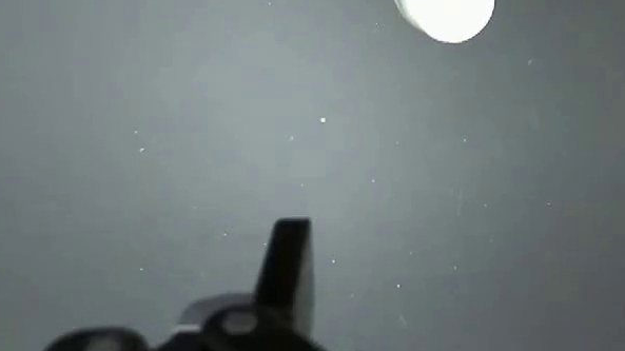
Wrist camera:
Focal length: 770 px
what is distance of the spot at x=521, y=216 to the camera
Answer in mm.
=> 567 mm
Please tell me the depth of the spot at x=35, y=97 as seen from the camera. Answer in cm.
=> 50.2 cm
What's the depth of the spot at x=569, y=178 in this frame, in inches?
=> 21.8 in
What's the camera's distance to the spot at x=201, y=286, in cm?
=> 57.9 cm
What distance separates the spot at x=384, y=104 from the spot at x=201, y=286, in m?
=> 0.193 m
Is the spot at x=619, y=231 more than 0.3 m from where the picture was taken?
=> Yes
